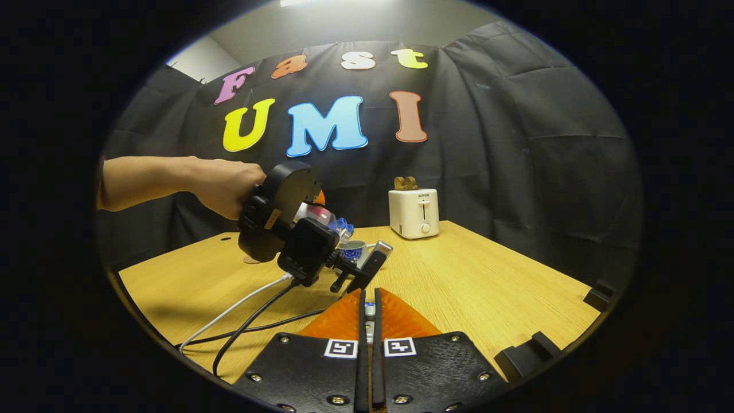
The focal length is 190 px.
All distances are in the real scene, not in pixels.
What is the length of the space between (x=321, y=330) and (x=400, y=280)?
0.249 meters

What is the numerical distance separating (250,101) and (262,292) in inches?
38.97

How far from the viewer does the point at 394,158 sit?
0.738 metres

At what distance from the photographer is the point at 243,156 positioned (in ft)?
2.244

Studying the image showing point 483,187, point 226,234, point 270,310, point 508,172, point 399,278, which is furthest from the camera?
point 226,234

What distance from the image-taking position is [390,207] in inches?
27.03

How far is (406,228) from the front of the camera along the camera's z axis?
54.3cm

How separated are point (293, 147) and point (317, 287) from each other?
65.3 cm

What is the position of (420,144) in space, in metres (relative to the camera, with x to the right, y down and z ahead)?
(0.231, -0.332, 0.738)

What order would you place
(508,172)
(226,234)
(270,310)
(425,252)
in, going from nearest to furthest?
(270,310) → (425,252) → (508,172) → (226,234)

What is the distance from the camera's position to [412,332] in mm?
77

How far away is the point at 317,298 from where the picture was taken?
0.857 feet

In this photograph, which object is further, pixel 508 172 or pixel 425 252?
pixel 508 172

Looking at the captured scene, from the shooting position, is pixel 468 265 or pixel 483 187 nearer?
pixel 468 265

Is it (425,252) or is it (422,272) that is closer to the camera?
(422,272)

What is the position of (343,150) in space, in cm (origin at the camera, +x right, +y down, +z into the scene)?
(-10.3, -28.3, 71.9)

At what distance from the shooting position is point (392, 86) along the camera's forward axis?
0.687m

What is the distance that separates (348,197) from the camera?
749 mm

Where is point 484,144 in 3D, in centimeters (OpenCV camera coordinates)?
(49.8, -32.2, 62.2)

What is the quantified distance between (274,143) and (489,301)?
0.909 metres

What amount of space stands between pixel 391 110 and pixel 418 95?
18.8 centimetres

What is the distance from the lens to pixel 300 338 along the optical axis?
63mm

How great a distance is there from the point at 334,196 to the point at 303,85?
65.5 cm
